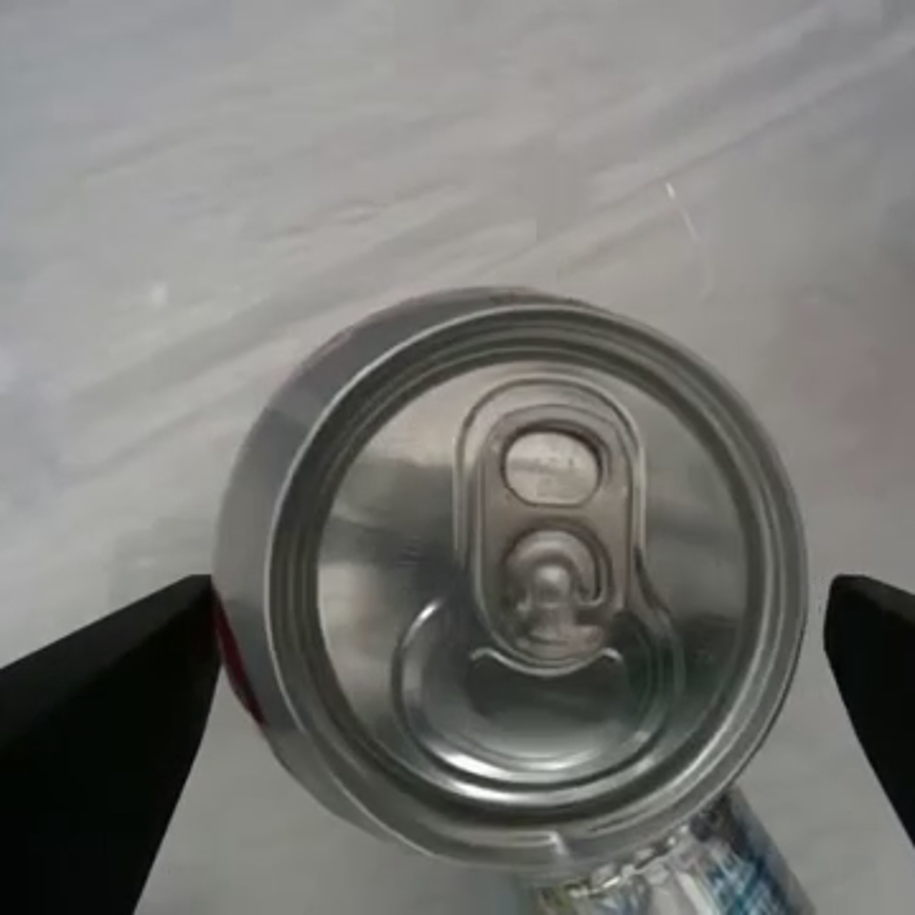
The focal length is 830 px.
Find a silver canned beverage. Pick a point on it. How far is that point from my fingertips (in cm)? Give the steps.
Where the fingertips would meet: pixel (517, 609), depth ~ 11.0 cm
Silver canned beverage: pixel (512, 570), depth ~ 9.4 cm
Ahead = object depth - fingertip depth = 9.4 - 11.0 = -1.6 cm
Right of the fingertips ~ -0.2 cm
Down from the fingertips ~ -0.7 cm
Distance = sqrt(ahead**2 + right**2 + down**2) = sqrt((-1.6)**2 + (-0.2)**2 + (-0.7)**2) = 1.8 cm
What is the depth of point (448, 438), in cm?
9.3
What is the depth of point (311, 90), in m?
0.195
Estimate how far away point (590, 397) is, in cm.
9.3
